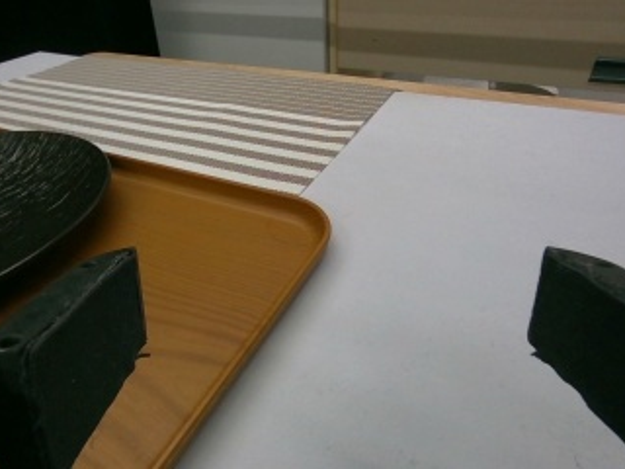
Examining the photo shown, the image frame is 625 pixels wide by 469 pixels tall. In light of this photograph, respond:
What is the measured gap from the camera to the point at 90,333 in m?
0.069

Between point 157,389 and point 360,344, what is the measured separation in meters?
0.083

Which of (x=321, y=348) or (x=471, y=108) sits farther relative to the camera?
(x=471, y=108)

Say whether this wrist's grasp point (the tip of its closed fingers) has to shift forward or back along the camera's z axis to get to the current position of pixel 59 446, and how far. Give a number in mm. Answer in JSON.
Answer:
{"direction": "back", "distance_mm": 51}

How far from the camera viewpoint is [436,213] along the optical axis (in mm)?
255

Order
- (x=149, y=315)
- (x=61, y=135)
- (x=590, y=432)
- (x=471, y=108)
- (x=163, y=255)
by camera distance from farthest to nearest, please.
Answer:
(x=471, y=108), (x=61, y=135), (x=163, y=255), (x=149, y=315), (x=590, y=432)

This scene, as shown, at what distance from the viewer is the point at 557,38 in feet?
3.909

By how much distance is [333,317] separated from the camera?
0.191 metres

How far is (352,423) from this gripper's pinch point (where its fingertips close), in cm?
7.0

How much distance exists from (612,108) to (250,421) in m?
0.439

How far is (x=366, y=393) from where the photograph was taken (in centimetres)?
16.0

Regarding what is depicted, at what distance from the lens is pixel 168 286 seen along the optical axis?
8.10 inches

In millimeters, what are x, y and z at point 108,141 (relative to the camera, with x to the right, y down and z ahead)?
(-174, -79, 353)

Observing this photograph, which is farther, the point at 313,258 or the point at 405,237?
the point at 405,237

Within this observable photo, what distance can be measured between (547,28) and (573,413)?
4.380 feet

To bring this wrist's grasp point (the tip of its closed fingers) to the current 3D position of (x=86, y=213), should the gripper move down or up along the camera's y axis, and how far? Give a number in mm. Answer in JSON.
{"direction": "up", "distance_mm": 20}

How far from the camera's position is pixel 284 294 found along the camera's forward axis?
0.606 feet

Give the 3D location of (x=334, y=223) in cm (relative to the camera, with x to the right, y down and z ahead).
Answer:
(1.3, -0.6, 24.9)

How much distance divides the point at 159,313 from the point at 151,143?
0.200 m

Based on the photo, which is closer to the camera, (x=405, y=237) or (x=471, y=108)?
(x=405, y=237)

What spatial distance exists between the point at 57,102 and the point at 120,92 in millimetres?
64

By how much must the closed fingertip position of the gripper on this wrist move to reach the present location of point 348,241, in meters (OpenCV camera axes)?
(0.015, -0.005, 0.123)

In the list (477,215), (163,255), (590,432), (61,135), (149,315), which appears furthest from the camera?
(61,135)

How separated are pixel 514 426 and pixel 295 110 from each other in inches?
12.46

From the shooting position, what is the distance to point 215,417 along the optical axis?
152 millimetres

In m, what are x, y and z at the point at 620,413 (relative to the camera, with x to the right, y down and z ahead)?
(0.054, 0.031, 0.076)

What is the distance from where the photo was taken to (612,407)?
0.254 ft
